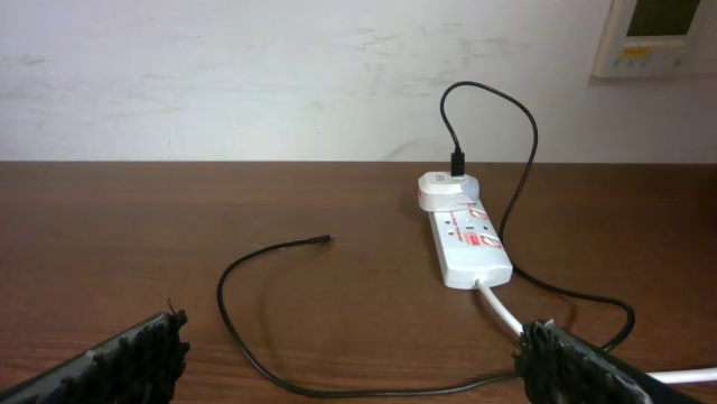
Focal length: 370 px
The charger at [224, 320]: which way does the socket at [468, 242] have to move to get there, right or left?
left
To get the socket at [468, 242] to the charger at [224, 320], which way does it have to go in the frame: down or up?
down
